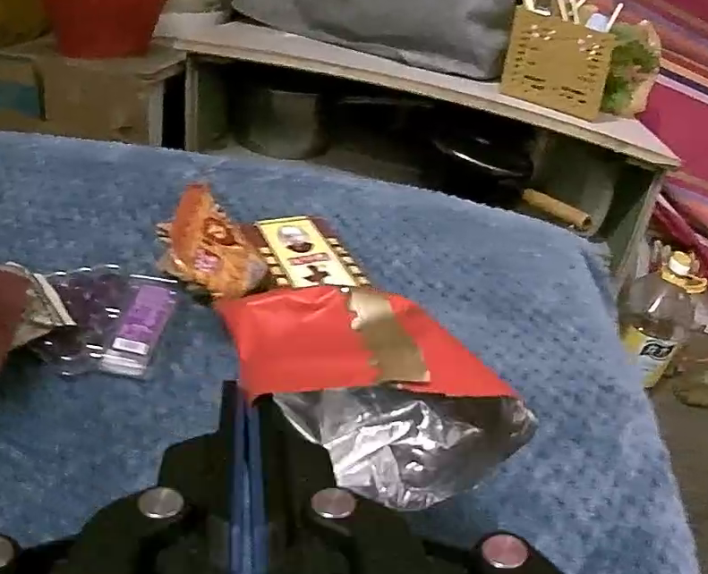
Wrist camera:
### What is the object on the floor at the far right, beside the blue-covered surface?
A clear plastic bottle with a yellow cap

### I'd like the distance from the camera to the red foil bag located at [330, 353]. Give it in centimeters.
13.6 centimeters

### depth check: the yellow box located at [312, 255] vs the orange wrapper located at [205, 246], which is farther
The yellow box

### How far is the spot at pixel [558, 12] from where the picture was taken in centimeters?
69.3 centimeters

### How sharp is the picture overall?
It is a bit soft and grainy, but the main objects are still easy to make out.

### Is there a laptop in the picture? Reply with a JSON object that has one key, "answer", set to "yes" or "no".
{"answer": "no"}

